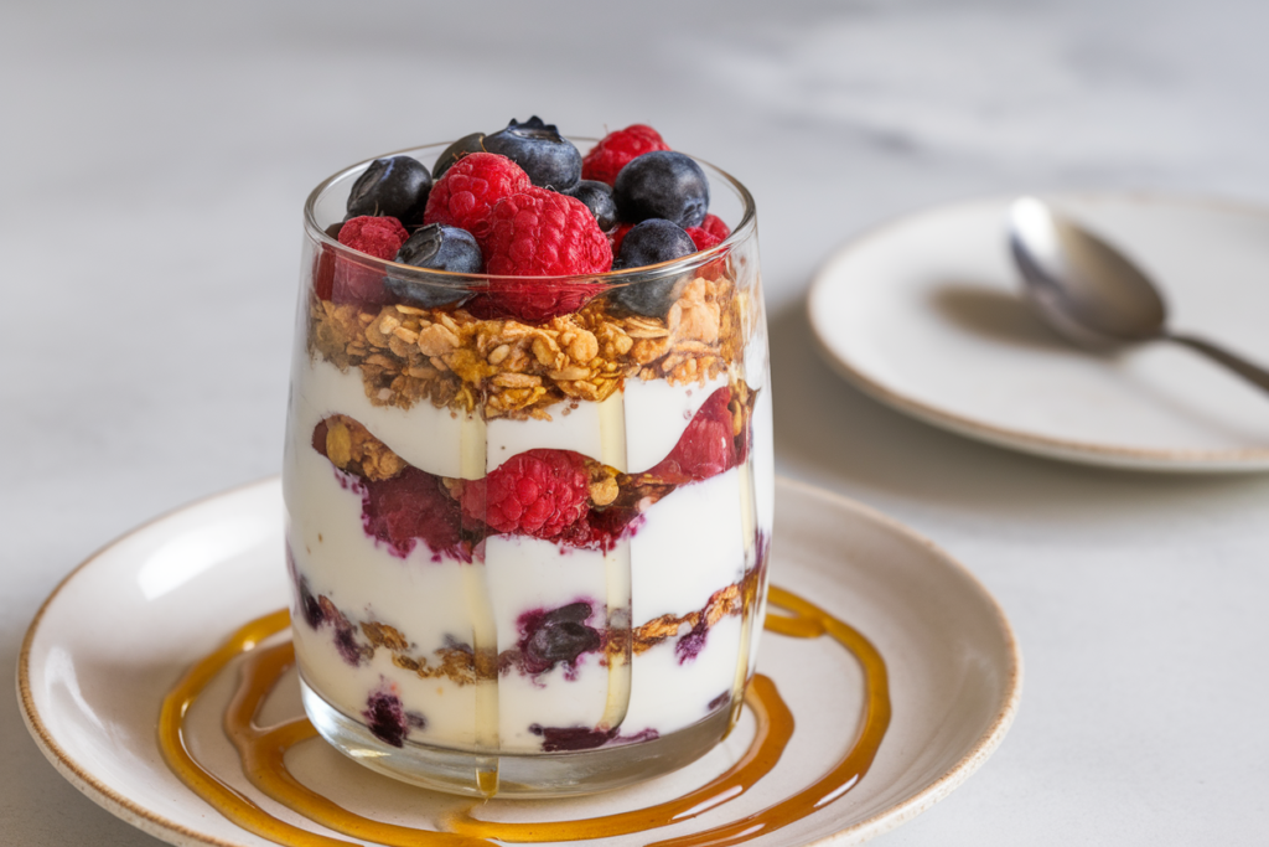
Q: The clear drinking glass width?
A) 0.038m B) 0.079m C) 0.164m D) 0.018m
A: B
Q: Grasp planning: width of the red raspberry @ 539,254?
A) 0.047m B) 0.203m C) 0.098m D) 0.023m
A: D
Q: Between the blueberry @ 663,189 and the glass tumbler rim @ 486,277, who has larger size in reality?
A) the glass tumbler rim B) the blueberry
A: A
